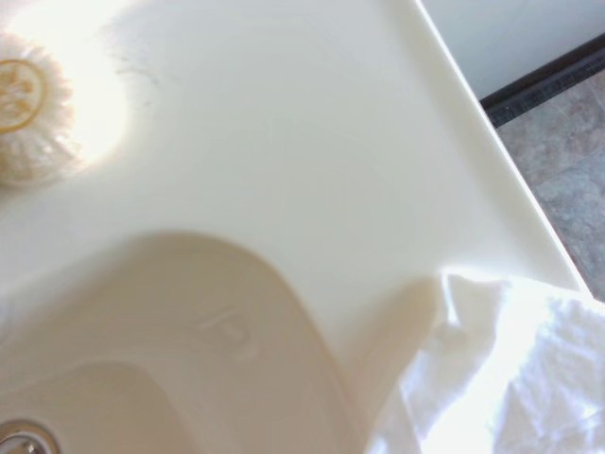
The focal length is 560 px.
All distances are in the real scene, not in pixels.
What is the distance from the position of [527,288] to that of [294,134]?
11.6 cm

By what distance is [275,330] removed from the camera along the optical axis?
0.774 feet

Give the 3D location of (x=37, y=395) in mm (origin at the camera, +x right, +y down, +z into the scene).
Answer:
(-110, 67, 231)

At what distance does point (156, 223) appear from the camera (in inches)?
9.51

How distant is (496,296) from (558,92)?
39.77 inches

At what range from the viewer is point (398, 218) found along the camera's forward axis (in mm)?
244

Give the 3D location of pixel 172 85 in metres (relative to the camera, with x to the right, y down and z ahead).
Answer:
(-0.061, -0.063, 0.250)

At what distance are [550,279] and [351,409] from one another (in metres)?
0.099

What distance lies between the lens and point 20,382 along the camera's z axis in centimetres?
23.2

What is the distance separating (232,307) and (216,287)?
1.1 cm

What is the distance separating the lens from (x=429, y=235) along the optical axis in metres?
0.242

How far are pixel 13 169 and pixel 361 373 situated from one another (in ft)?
0.550

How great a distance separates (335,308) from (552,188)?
0.962 m

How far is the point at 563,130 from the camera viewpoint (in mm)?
1098

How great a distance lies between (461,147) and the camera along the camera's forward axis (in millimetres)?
248

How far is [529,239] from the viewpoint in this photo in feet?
0.792

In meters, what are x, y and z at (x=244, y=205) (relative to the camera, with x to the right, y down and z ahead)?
(-0.028, -0.011, 0.244)

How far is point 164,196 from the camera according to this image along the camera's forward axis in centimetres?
24.3
